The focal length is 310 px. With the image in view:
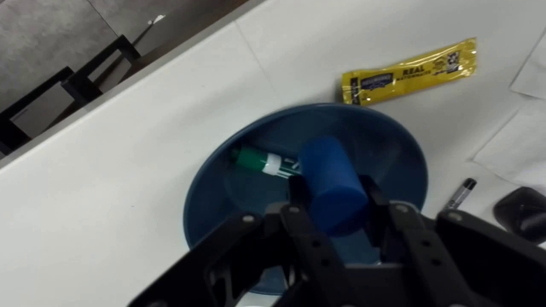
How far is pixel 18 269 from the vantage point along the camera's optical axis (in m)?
0.29

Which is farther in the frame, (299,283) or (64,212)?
(64,212)

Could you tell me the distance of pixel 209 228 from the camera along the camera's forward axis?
24.6cm

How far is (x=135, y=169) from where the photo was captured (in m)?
0.26

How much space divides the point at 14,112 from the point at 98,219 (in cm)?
20.2

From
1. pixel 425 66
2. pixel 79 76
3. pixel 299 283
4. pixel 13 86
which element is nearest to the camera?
pixel 299 283

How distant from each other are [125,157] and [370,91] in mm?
200

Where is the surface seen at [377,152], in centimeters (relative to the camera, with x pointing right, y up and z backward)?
(8.7, 0.2, -26.3)

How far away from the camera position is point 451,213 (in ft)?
0.40

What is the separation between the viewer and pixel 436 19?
0.756 feet

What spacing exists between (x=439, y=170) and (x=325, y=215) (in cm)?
21.6

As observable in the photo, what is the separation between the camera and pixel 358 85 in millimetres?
242

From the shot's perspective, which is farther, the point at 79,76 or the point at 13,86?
the point at 13,86

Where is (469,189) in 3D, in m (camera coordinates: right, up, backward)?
(0.200, -0.035, -0.321)

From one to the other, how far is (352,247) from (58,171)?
0.823ft

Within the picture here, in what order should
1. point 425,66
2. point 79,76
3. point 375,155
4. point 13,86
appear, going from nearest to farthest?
point 425,66 → point 375,155 → point 79,76 → point 13,86

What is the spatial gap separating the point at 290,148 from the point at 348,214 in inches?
4.93

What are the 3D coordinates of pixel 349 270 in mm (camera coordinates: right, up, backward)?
(22, -35, -93)

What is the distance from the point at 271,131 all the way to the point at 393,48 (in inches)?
4.38

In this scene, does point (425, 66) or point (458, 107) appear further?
point (458, 107)

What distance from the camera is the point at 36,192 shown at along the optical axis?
0.832 feet

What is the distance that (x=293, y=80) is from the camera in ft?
0.78

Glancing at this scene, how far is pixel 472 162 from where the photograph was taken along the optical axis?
0.31m
